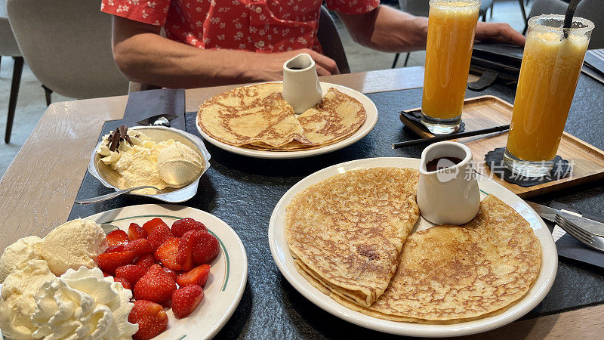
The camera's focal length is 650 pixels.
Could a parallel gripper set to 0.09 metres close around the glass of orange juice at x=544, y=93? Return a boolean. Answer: True
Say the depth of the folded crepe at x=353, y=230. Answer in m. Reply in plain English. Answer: The photo places the folded crepe at x=353, y=230 at a depth of 0.643 metres.
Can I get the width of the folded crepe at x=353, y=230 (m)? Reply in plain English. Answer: To fit around the folded crepe at x=353, y=230, the fingers should spread 0.137 metres.
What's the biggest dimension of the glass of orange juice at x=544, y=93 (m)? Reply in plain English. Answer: The longest measurement of the glass of orange juice at x=544, y=93 is around 0.175 metres.
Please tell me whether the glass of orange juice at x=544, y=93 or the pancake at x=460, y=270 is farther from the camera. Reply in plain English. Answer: Comparing the pancake at x=460, y=270 and the glass of orange juice at x=544, y=93, the more distant object is the glass of orange juice.
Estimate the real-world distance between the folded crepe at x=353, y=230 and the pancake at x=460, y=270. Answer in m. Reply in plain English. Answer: The folded crepe at x=353, y=230 and the pancake at x=460, y=270 sit about 0.112 metres from each other.
